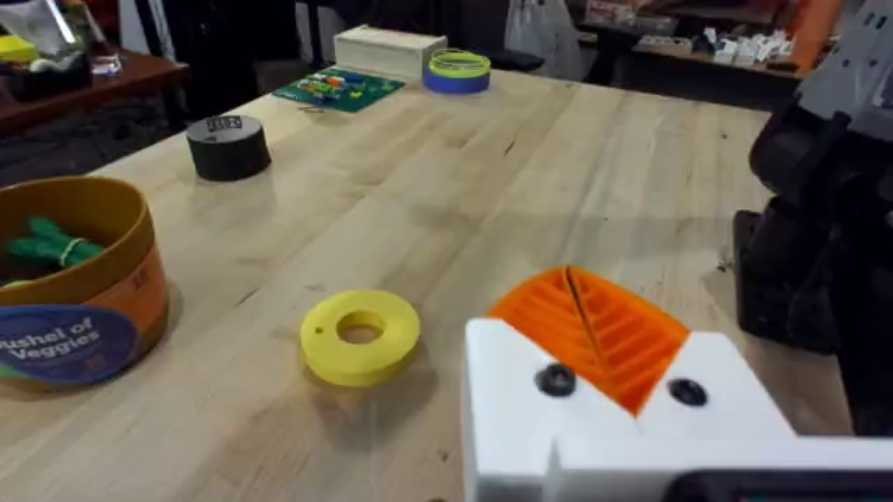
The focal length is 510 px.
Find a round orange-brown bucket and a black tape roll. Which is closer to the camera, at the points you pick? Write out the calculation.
Round orange-brown bucket: pixel (85, 314), depth ≈ 31.1 cm
Black tape roll: pixel (228, 141), depth ≈ 57.2 cm
Comparison: 31.1 < 57.2
Closer: round orange-brown bucket
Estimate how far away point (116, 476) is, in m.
0.297
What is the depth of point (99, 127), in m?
2.896
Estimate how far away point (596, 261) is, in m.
0.482
